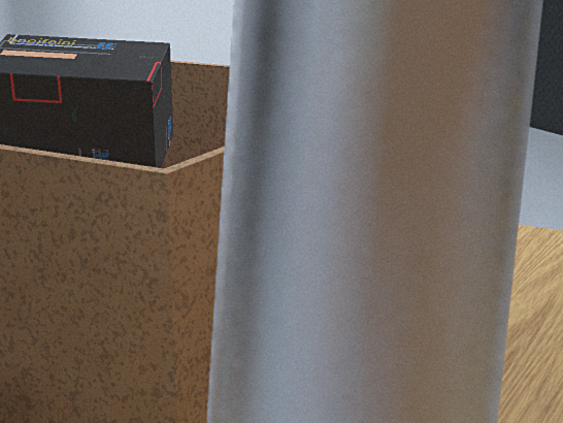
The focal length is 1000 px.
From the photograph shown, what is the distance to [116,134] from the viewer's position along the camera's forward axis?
2.274 ft

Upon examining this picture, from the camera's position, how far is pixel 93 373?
0.551 m

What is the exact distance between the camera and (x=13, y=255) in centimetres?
55.9

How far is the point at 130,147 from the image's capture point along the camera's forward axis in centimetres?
69.7

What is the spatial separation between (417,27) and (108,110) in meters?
0.508

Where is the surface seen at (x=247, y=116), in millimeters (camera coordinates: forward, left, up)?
(218, 7, 21)

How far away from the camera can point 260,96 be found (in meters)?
0.214

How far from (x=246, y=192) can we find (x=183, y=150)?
639 millimetres

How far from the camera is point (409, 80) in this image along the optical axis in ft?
0.655

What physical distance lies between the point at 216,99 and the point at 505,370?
1.064ft

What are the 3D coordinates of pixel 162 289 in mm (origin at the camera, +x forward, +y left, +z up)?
(510, 60, -39)

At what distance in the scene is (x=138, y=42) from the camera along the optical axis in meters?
0.727

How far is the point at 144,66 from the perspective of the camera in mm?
691

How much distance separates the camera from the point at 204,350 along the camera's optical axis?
0.541 m

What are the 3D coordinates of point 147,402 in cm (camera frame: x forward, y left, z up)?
(53.6, 7.1, -10.1)

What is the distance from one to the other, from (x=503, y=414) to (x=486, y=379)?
15.69 inches
